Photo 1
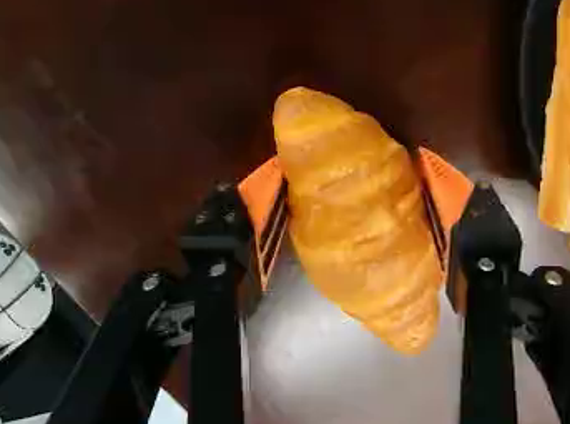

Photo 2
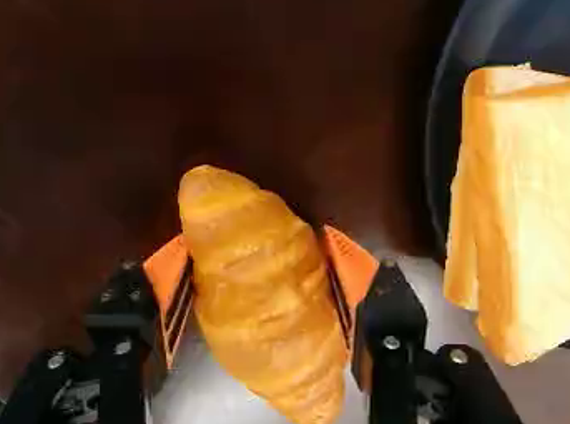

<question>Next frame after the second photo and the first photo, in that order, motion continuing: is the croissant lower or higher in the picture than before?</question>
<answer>Higher.</answer>
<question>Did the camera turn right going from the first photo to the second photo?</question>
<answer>Yes.</answer>
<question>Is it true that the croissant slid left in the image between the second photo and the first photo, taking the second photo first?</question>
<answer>No.</answer>
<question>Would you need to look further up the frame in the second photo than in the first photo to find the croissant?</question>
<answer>No.</answer>
